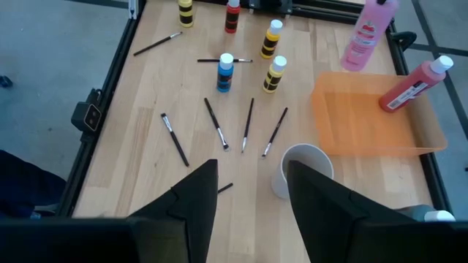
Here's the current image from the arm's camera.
the pink bottle at <379, 10> lateral side relative to the gripper	right
Wrist camera up/down from the gripper axis toward the pink bottle at <379, 10>	up
gap fingertips the cup	12.6 in
fingertip plane to the pink bottle at <379, 10>	13.4 in
